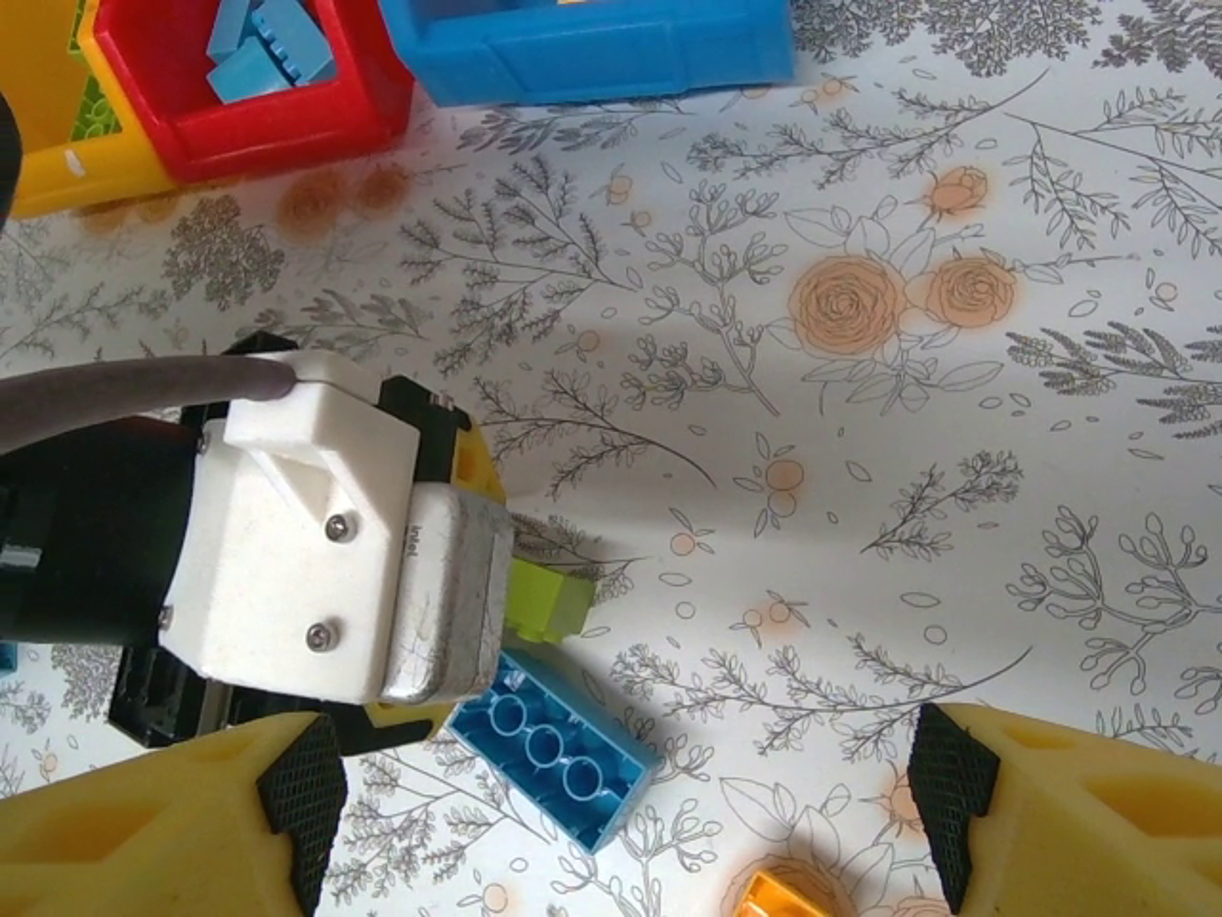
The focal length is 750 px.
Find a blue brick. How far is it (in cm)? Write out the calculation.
Location: (558, 746)
Endpoints: (520, 788), (591, 704)
Span in pixels = sqrt((591 - 520)**2 + (788 - 704)**2) = 110 px
Real span ~ 3.4 cm
Distance from the camera = focal length * real span / span in pixels = 750 * 3.4 / 110 = 23.2 cm
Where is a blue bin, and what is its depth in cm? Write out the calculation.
Location: (478, 52)
Endpoints: (398, 52), (793, 52)
Span in pixels = 793 - 398 = 395 px
Real span ~ 15.0 cm
Distance from the camera = focal length * real span / span in pixels = 750 * 15.0 / 395 = 28.5 cm
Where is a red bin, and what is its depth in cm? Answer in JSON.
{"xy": [346, 115], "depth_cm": 31.9}
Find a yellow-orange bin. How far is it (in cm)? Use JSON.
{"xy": [65, 172], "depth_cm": 37.1}
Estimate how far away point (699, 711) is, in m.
0.246
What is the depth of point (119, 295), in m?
0.392
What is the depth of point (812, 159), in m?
0.283
